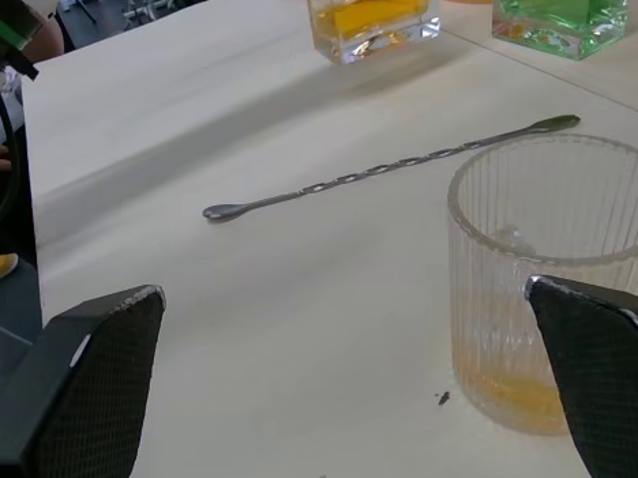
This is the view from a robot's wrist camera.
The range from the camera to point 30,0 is 0.294m.
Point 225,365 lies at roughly 0.254m from the camera.
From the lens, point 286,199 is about 0.350m away.
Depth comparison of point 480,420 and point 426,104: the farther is point 426,104.
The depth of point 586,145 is 0.195m.
